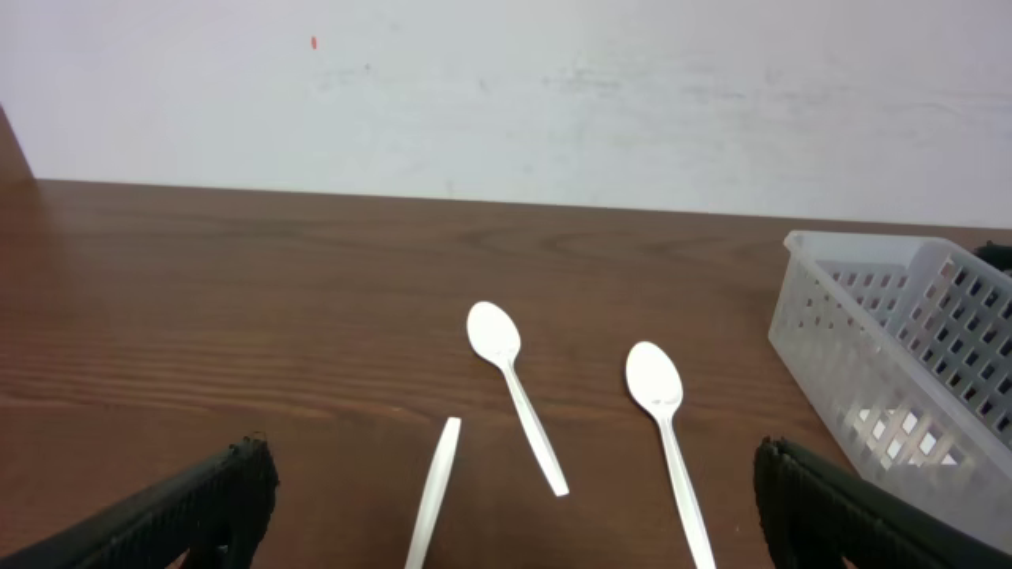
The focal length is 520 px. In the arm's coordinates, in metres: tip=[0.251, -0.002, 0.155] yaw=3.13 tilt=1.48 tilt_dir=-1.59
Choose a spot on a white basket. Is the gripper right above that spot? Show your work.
White basket: at (922, 334)
Where the gripper would land: below the picture
Error right in the picture ~ 0.322 m
Error up in the picture ~ 0.248 m
Picture right, in the arm's axes = (cos(yaw), sin(yaw)) = (cos(3.13), sin(3.13)) = (-1.000, 0.012)
Picture up, in the arm's axes = (-sin(yaw), cos(yaw)) = (-0.012, -1.000)
Move = error right * picture right + error up * picture up = 0.322 * (-1.000, 0.012) + 0.248 * (-0.012, -1.000) = (-0.325, -0.244) m
Target = tip + move = (0.251, -0.002) + (-0.325, -0.244) = (-0.074, -0.246) m
Distance to move = sqrt((-0.325)**2 + (-0.244)**2) = 0.406 m
Lined up (within 0.02 m)? 0.406 >= 0.02, so no
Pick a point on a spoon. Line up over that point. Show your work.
Spoon: at (652, 378)
Where the gripper would land: below the picture
Error right in the picture ~ 0.110 m
Error up in the picture ~ 0.206 m
Picture right, in the arm's axes = (cos(yaw), sin(yaw)) = (cos(3.13), sin(3.13)) = (-1.000, 0.012)
Picture up, in the arm's axes = (-sin(yaw), cos(yaw)) = (-0.012, -1.000)
Move = error right * picture right + error up * picture up = 0.110 * (-1.000, 0.012) + 0.206 * (-0.012, -1.000) = (-0.112, -0.205) m
Target = tip + move = (0.251, -0.002) + (-0.112, -0.205) = (0.139, -0.207) m
Distance to move = sqrt((-0.112)**2 + (-0.205)**2) = 0.234 m
Lined up before moving (within 0.02 m)? 0.234 >= 0.02, so no
